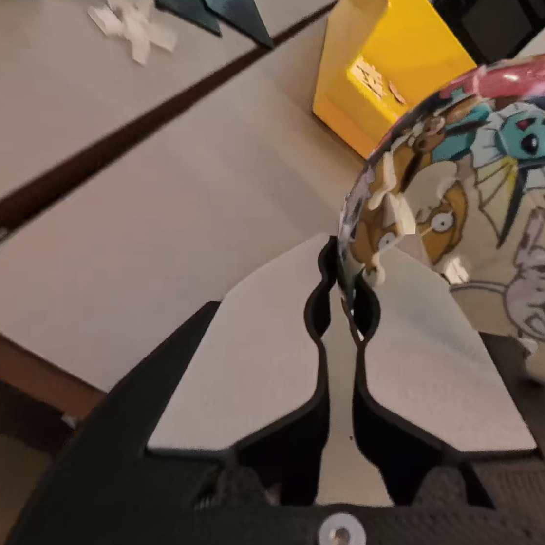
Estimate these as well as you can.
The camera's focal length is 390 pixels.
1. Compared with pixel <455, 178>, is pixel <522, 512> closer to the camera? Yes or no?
Yes.
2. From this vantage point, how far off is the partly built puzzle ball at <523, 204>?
6.6 cm.
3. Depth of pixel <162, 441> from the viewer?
6.9 cm.
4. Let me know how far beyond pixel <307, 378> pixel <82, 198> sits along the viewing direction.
10.1 cm.
